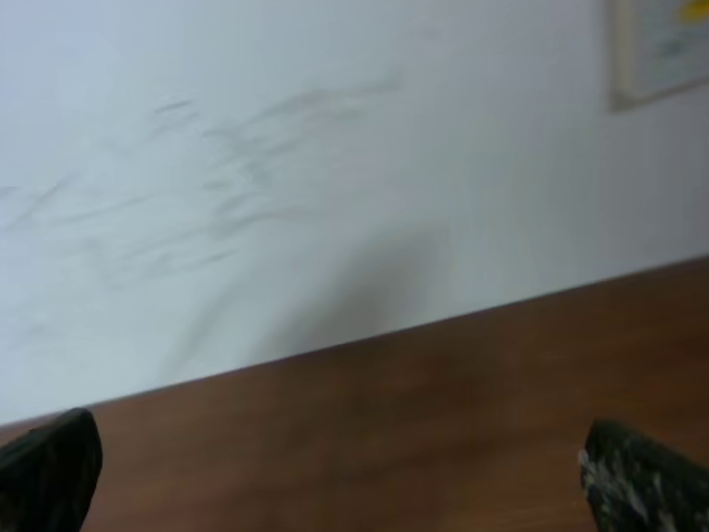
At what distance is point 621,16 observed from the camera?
22.6 centimetres

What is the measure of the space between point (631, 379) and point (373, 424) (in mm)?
157

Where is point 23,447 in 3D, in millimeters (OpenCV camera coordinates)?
(-52, 28, 76)

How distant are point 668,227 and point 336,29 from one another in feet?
0.774

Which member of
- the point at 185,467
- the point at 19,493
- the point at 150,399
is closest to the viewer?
the point at 19,493

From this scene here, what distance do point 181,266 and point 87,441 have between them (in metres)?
0.257

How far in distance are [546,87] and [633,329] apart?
0.158 meters

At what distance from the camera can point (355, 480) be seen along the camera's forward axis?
0.303 metres

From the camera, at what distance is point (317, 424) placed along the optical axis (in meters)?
0.342

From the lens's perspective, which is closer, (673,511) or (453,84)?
(673,511)

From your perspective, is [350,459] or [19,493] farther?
[350,459]

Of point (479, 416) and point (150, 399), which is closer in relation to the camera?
point (479, 416)

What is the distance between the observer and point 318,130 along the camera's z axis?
26.7 centimetres

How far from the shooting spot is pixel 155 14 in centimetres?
22.7

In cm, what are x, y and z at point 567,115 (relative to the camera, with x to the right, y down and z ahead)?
(11.2, -7.9, 26.1)

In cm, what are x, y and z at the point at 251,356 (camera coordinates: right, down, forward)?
(-8.4, 7.3, 40.0)

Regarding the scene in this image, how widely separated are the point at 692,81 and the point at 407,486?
0.264 m

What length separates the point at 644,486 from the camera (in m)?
0.078

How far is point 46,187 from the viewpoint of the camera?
29.3 cm

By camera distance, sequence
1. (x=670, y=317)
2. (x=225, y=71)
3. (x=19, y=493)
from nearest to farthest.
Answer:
1. (x=19, y=493)
2. (x=225, y=71)
3. (x=670, y=317)

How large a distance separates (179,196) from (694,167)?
0.983ft

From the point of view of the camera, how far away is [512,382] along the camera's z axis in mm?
310

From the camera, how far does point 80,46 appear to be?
0.237m
